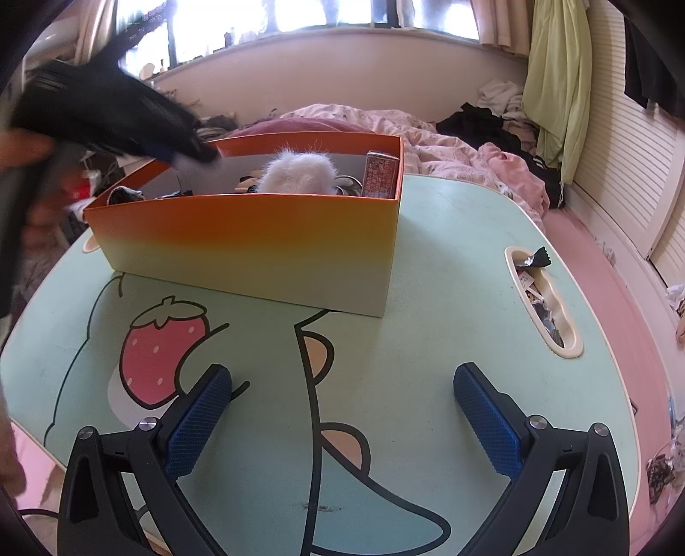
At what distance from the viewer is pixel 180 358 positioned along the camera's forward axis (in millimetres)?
140

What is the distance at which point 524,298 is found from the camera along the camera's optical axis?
16.4 cm

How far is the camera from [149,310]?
0.163 metres

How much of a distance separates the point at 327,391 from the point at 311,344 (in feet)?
0.098

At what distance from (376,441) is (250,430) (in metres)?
0.061

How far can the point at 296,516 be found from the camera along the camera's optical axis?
84 mm

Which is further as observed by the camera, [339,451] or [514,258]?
[514,258]

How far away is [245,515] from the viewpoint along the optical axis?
82 millimetres

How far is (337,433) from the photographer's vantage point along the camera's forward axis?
11.3cm

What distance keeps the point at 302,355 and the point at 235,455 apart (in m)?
0.066

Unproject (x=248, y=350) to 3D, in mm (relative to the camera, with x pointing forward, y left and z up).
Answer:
(145, 53, -29)

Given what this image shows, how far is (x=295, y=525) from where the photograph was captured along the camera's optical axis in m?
0.081

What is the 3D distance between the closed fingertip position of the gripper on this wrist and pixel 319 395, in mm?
17

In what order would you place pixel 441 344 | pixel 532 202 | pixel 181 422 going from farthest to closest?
1. pixel 532 202
2. pixel 441 344
3. pixel 181 422

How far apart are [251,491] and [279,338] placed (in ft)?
0.286

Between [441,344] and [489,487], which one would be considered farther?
[441,344]

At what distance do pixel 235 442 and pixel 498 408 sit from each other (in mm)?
116

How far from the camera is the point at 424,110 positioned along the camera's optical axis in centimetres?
108.1

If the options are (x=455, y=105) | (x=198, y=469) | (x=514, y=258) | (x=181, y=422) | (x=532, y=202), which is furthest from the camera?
(x=455, y=105)

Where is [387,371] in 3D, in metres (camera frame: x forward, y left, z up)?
(0.136, -0.025, -0.038)

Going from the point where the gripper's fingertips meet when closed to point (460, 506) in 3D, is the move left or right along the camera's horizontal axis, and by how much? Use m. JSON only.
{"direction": "right", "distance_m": 0.053}

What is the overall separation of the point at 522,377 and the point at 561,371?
35 mm

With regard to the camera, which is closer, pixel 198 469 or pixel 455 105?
pixel 198 469

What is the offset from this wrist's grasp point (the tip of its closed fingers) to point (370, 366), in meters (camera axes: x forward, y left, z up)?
(0.010, -0.015, 0.000)

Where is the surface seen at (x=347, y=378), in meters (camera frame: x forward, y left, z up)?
(0.135, -0.004, -0.041)

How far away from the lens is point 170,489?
1.64 inches

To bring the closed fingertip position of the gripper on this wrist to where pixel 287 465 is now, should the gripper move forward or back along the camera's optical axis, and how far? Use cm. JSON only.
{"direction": "back", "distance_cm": 2.8}
